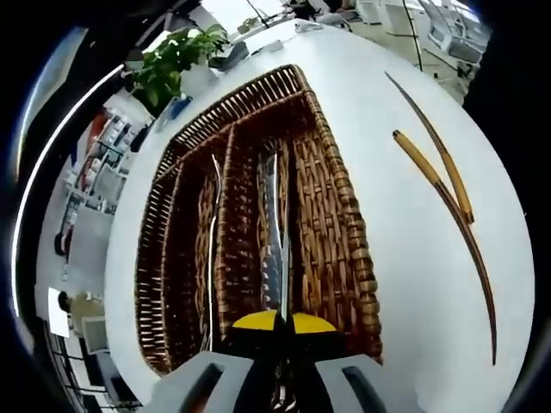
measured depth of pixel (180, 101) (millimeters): 522
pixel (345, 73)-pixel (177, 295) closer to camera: pixel (177, 295)
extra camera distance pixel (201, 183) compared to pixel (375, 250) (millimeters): 93
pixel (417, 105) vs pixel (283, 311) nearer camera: pixel (283, 311)
